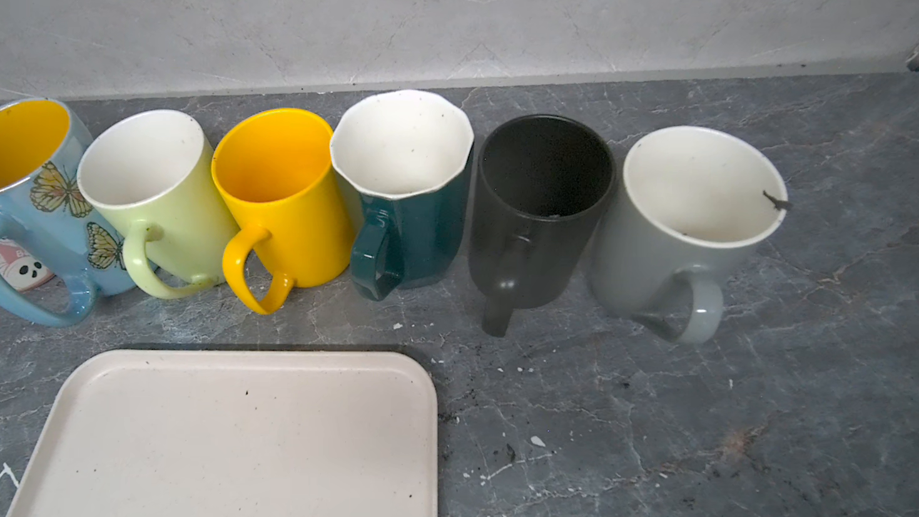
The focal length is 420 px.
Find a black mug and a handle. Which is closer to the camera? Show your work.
Black mug: pixel (545, 167), depth ≈ 29.1 cm
Handle: pixel (253, 232), depth ≈ 26.0 cm
Comparison: 26.0 < 29.1
Answer: handle
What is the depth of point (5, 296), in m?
0.26
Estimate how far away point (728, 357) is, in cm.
28.7
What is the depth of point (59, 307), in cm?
35.3
